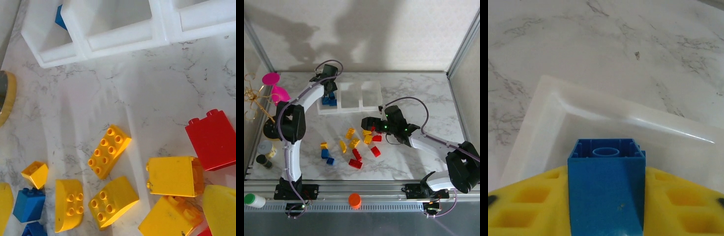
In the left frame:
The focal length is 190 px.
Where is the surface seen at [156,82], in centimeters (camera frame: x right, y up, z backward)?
(4.5, 4.2, -23.0)

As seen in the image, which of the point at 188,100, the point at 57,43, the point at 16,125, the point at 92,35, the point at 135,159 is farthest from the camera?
the point at 16,125

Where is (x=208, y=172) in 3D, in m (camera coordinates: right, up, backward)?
(0.082, -0.049, -0.178)

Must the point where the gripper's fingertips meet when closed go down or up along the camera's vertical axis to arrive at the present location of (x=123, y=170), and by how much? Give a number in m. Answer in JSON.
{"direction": "down", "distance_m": 0.026}

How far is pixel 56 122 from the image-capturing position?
332mm

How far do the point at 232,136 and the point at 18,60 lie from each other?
514mm

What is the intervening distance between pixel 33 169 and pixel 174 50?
273mm

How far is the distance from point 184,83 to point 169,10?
0.073m

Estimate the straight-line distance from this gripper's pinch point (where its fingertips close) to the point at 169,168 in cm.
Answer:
9.0

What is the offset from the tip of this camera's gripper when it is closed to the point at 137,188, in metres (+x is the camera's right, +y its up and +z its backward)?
(0.027, -0.041, -0.123)

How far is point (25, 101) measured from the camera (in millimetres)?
417

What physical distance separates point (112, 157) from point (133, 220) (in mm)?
72

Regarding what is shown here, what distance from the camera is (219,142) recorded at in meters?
0.150

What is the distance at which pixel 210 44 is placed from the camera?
0.665 feet

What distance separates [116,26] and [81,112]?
138 millimetres

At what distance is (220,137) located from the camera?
15.0 cm

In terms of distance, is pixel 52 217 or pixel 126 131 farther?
pixel 52 217

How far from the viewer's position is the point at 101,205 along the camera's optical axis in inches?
8.43

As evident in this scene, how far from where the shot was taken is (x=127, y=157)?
0.231m

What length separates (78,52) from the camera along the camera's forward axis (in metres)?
0.273

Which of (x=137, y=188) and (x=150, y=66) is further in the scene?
(x=150, y=66)

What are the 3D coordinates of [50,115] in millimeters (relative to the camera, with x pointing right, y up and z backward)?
(-123, 5, -346)

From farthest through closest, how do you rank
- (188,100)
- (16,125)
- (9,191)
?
(16,125), (188,100), (9,191)

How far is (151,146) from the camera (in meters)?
0.217

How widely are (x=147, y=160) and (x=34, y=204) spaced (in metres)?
0.197

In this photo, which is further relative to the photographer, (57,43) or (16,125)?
(16,125)

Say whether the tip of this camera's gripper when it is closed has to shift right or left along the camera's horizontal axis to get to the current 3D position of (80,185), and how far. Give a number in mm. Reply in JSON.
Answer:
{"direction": "left", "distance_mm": 46}
